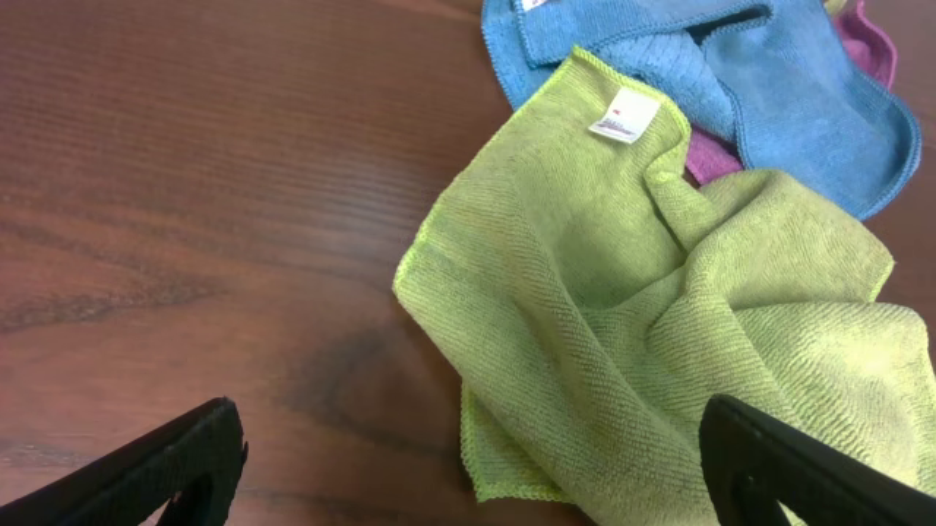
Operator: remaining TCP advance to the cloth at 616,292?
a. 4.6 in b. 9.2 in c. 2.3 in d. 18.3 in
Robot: a
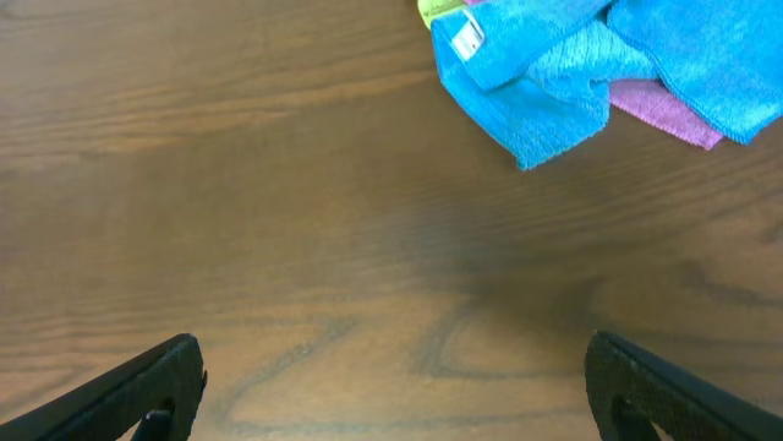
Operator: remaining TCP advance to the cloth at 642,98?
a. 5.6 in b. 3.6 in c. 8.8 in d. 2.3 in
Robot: c
